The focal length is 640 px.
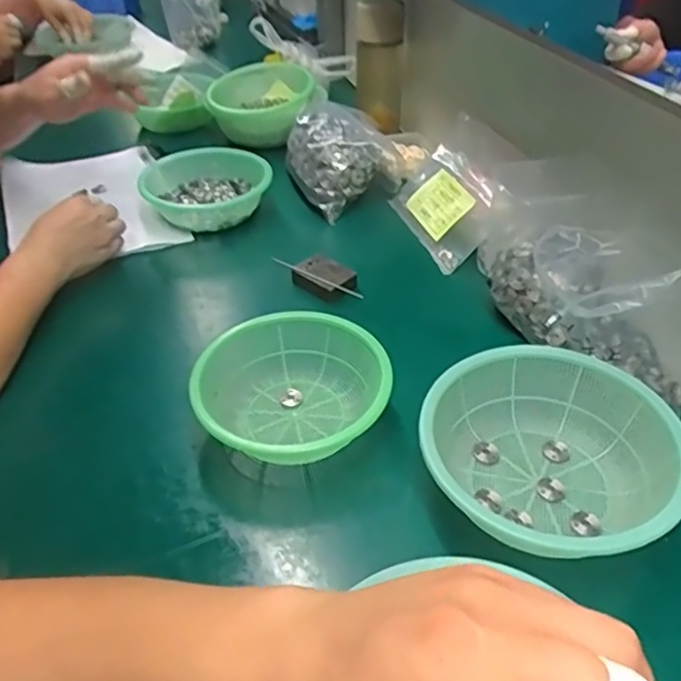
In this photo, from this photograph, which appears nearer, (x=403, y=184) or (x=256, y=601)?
(x=256, y=601)

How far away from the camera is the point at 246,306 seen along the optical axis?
71.9 cm

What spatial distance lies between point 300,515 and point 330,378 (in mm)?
128

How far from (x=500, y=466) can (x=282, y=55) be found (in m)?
0.92

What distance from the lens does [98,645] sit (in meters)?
0.28

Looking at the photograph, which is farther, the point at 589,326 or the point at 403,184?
the point at 403,184

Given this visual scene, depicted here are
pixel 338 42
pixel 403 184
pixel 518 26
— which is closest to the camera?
pixel 403 184

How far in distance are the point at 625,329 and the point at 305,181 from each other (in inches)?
17.64

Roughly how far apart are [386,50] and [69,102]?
445 mm

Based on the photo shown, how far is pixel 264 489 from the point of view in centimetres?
53.3

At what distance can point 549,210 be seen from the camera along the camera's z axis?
0.58 metres

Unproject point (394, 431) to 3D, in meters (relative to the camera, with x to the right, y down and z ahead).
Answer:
(0.046, 0.078, 0.550)

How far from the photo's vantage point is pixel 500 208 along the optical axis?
71.1 centimetres

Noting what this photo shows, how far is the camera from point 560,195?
0.59 metres

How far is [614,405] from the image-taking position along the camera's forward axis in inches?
20.63

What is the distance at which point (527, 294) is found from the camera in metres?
0.62

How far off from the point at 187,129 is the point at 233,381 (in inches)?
25.09

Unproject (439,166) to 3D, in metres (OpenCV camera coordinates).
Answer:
(0.128, -0.226, 0.830)

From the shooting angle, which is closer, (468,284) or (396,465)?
(396,465)

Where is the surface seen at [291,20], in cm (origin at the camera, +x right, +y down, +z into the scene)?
(-10.6, -68.9, 137.4)

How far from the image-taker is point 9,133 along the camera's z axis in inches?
31.04

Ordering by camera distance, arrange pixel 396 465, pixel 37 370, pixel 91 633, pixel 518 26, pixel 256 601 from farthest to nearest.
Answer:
pixel 518 26
pixel 37 370
pixel 396 465
pixel 91 633
pixel 256 601

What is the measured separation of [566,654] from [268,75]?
1.07 metres
